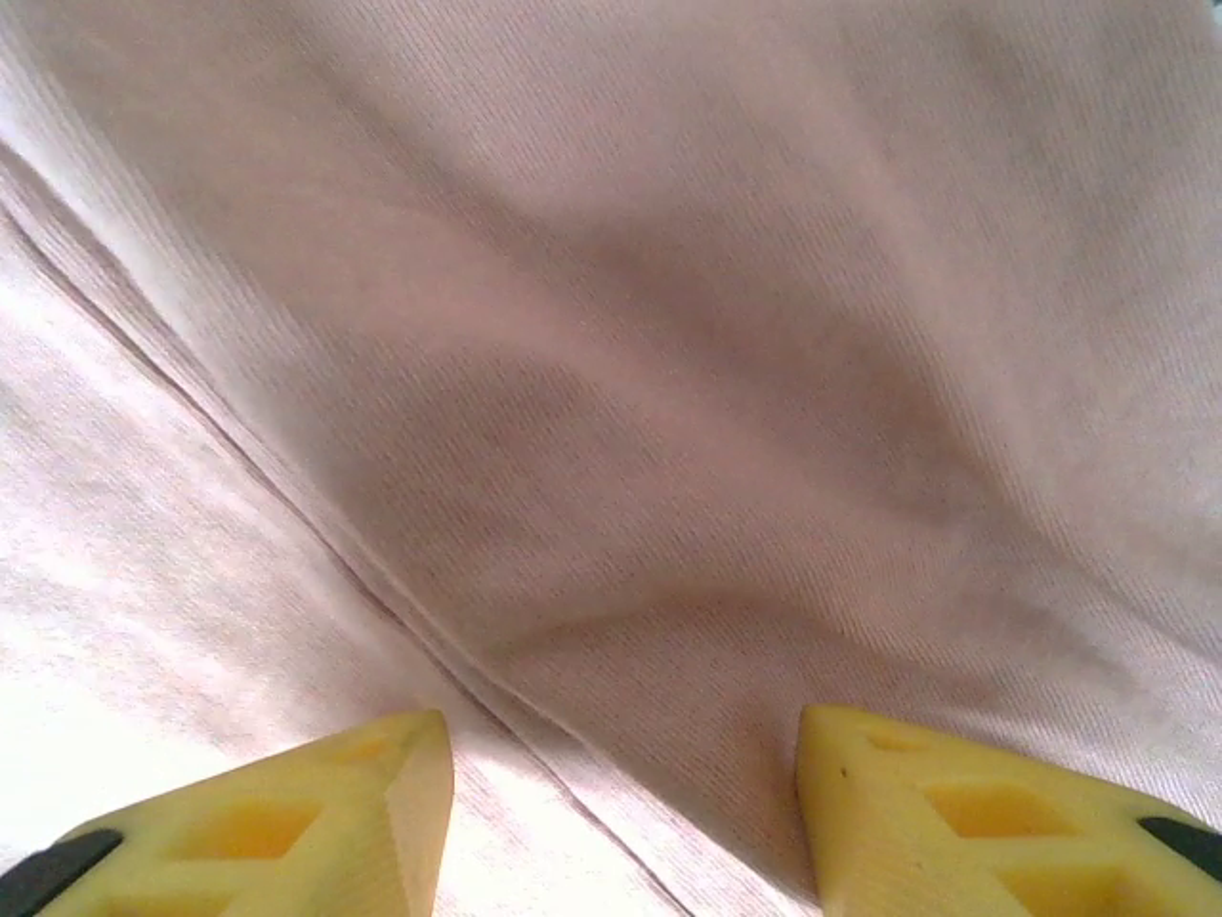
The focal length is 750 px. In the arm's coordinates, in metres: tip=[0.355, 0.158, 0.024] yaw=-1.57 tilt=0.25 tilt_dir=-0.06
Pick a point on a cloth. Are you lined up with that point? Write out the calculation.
Cloth: at (625, 381)
Spot straight below the gripper: (626, 740)
Offset right in the image ≈ 0.001 m
Offset up in the image ≈ 0.044 m
Image right, in the arm's axes = (cos(yaw), sin(yaw)) = (cos(-1.57), sin(-1.57)) = (0.001, -1.000)
Image up, in the arm's axes = (-sin(yaw), cos(yaw)) = (1.000, 0.001)
Move = offset right * image right + offset up * image up = 0.001 * (0.001, -1.000) + 0.044 * (1.000, 0.001) = (0.044, -0.001) m
Target = tip + move = (0.355, 0.158) + (0.044, -0.001) = (0.399, 0.157) m
Distance to move = sqrt(0.044^2 + (-0.001)^2) = 0.044 m
Lined up (within 0.02 m)? 0.044 >= 0.02, so no
